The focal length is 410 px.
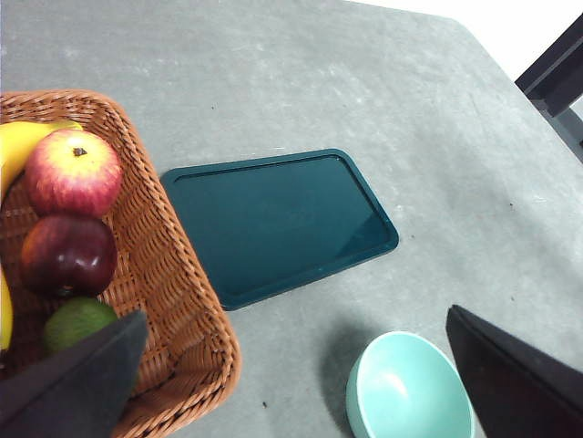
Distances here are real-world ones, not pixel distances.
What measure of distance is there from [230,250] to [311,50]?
42.9 centimetres

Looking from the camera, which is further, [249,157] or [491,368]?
[249,157]

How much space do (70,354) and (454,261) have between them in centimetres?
53.6

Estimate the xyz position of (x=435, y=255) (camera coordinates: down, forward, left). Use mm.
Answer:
(47, 552, -183)

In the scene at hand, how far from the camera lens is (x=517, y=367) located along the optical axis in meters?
0.09

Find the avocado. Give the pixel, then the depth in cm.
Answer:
(77,321), 27.4 cm

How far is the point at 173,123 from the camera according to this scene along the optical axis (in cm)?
48.3

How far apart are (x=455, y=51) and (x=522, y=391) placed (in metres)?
1.02

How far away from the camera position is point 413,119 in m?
0.72

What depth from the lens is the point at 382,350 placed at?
40.1 centimetres

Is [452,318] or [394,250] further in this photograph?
[394,250]

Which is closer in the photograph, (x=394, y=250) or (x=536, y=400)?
(x=536, y=400)

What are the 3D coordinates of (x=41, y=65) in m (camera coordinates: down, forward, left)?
(-0.166, 0.448, 0.277)

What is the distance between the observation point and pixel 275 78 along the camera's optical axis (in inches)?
24.14

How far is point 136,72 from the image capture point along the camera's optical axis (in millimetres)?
501

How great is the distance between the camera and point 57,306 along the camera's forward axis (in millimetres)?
321

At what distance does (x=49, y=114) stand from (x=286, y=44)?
16.47 inches

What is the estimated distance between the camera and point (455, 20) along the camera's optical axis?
1063 mm
